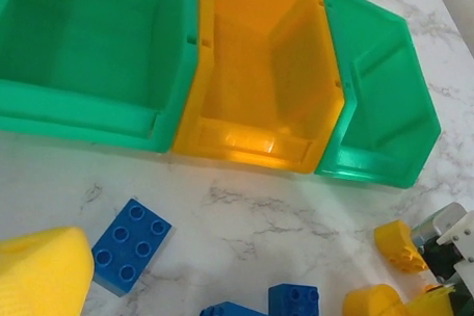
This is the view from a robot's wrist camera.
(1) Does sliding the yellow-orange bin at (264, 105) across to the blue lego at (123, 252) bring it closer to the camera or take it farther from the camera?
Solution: Closer.
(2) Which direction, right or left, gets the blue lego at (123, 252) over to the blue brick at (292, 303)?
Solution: Right.
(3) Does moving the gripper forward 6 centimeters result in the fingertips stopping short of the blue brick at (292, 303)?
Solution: Yes.
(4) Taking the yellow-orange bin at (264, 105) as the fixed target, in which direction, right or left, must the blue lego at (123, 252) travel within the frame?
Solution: Right.
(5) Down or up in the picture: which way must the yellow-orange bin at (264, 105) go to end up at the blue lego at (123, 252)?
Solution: Down.
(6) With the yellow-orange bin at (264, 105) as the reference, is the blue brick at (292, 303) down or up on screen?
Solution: Down.
